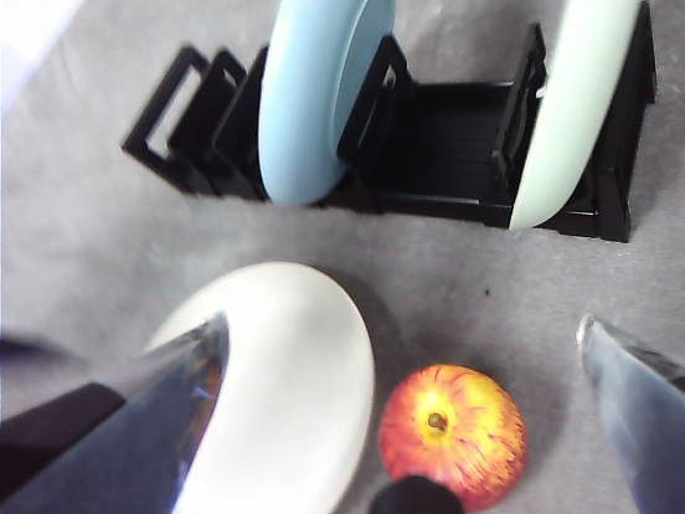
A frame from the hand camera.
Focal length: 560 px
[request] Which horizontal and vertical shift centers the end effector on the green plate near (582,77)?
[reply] Right: 69 mm and up: 46 mm
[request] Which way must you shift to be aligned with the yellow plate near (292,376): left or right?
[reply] Left
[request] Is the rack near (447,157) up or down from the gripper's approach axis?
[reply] Down
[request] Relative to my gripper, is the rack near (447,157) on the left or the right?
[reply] Right
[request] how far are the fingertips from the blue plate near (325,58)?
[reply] 199 mm
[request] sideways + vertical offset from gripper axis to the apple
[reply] Right: 22 mm and down: 116 mm
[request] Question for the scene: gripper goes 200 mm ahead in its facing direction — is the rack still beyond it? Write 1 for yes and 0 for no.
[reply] 1
